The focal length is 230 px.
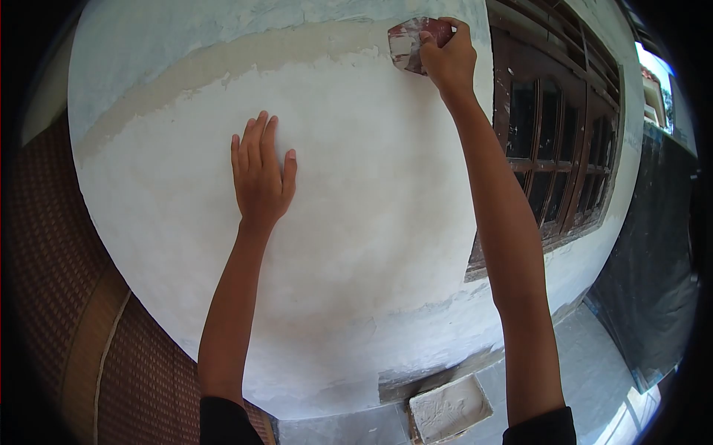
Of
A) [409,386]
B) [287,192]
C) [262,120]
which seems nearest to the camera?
[262,120]

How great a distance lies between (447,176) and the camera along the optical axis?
15.47 inches

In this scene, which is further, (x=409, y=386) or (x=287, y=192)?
(x=409, y=386)

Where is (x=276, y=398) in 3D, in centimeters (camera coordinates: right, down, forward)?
(-38.8, 82.7, 82.8)

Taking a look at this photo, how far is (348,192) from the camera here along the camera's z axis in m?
0.373

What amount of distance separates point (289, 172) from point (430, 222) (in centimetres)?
28.1

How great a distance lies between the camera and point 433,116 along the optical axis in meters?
0.329

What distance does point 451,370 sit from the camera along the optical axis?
1003mm

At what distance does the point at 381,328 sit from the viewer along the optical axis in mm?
589

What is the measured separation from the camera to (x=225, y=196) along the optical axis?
315mm

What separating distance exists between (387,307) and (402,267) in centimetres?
13.2

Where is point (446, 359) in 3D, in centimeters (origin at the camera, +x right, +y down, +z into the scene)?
(42.4, 61.8, 87.9)

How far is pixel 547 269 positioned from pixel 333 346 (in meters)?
0.850

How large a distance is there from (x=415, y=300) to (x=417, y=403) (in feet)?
2.392

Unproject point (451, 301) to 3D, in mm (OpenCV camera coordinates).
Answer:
(271, 209, 588)

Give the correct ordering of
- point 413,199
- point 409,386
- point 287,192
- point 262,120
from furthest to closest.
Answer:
point 409,386
point 413,199
point 287,192
point 262,120

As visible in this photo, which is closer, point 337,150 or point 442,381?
point 337,150

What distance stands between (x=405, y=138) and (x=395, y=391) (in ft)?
4.098

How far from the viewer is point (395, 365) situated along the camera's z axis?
781 mm

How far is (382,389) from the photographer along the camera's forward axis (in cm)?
93.6

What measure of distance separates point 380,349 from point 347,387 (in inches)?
14.72

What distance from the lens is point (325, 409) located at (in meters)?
1.015
